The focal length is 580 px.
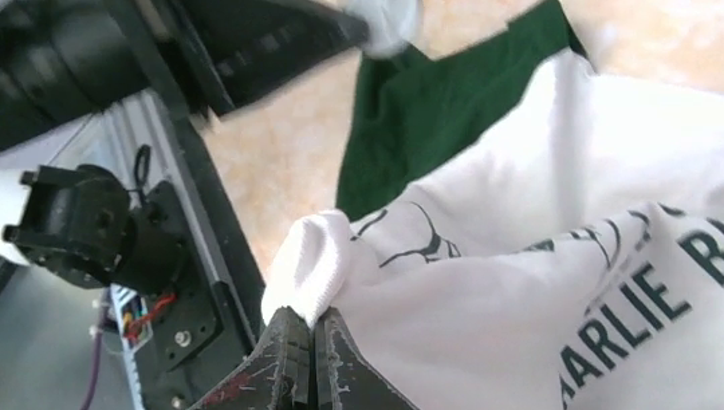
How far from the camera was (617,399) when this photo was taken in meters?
0.309

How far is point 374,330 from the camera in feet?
0.536

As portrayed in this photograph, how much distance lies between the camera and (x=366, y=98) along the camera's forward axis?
1.481 feet

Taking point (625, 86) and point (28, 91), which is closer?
point (28, 91)

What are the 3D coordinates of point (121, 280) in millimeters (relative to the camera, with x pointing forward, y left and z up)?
(484, 207, -65)

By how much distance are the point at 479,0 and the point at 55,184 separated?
360 mm

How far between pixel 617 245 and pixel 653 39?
16.6 centimetres

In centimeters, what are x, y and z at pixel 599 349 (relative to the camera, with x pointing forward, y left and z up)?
(31.2, -12.6, -7.7)

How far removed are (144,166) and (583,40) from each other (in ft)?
1.504

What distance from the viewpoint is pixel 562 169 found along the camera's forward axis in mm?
359

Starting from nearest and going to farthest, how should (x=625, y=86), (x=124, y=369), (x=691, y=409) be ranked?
1. (x=691, y=409)
2. (x=625, y=86)
3. (x=124, y=369)

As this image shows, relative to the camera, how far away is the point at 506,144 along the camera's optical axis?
0.374m

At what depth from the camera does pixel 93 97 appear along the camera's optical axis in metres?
0.267

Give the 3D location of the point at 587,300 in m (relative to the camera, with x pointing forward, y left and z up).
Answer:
(0.283, -0.108, -0.046)

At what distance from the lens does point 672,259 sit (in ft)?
0.992

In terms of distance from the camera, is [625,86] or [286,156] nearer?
[625,86]

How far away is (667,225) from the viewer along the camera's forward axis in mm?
306

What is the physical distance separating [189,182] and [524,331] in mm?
438

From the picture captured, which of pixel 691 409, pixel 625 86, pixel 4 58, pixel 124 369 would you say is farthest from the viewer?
pixel 124 369

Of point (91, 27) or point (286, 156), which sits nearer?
point (91, 27)

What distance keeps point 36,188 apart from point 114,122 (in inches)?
11.67

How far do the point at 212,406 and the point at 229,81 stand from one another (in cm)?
22.6

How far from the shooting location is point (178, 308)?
50.8cm
